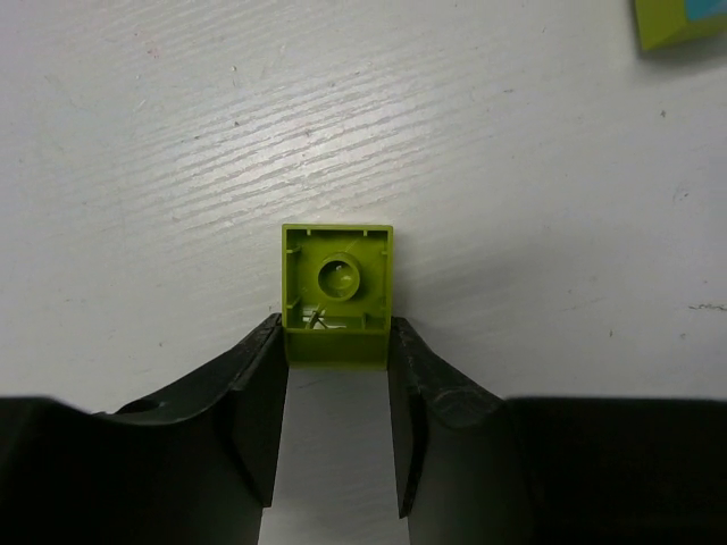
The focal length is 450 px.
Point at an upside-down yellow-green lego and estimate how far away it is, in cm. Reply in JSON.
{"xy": [337, 284], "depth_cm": 13.8}
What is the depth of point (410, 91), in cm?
14.5
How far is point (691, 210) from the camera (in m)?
0.146
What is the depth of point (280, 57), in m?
0.145
